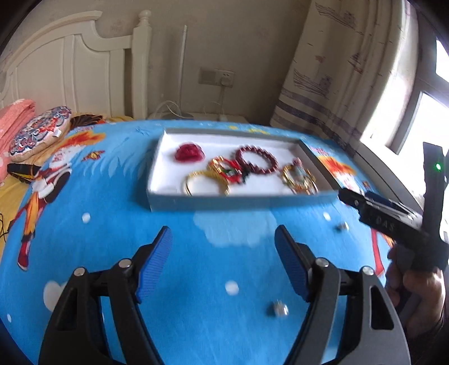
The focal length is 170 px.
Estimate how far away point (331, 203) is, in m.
0.25
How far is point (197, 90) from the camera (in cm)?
77.4
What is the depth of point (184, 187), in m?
0.23
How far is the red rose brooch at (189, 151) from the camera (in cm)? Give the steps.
Real size ≈ 3.4 cm
Edges: (189, 142), (189, 163)
Size in pixels = 163 - 142 = 21 px
Distance = focal length * real size / size in pixels = 170 * 3.4 / 21 = 27.5 cm
